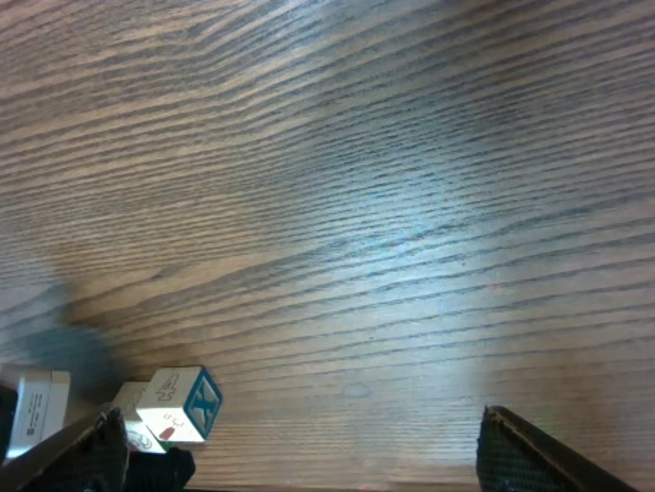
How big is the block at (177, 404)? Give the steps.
Actual size ≈ 4.6 cm
Endpoints: (138, 404), (221, 404)
Size in the image = 221 - 138 = 83 px
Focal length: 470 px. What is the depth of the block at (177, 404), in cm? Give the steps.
Depth = focal length * actual size / size in the image = 470 * 4.6 / 83 = 26.0 cm
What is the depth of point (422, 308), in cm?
20.3
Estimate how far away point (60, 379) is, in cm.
23.6
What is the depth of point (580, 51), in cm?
13.3
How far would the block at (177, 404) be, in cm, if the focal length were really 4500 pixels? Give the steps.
Depth = focal length * actual size / size in the image = 4500 * 4.6 / 83 = 249.4 cm
